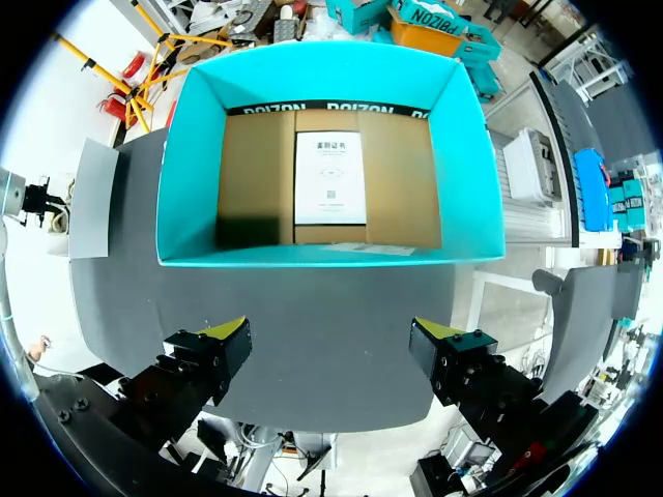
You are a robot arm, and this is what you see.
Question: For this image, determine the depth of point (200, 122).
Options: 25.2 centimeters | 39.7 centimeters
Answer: 25.2 centimeters

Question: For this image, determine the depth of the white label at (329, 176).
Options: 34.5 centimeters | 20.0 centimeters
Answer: 34.5 centimeters

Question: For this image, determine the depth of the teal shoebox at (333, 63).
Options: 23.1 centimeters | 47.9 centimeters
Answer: 23.1 centimeters

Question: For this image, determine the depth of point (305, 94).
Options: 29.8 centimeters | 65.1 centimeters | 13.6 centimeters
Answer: 29.8 centimeters

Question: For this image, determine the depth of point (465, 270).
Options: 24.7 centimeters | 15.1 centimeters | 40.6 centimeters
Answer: 40.6 centimeters

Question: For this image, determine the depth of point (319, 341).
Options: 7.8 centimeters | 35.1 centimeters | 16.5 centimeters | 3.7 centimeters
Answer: 35.1 centimeters

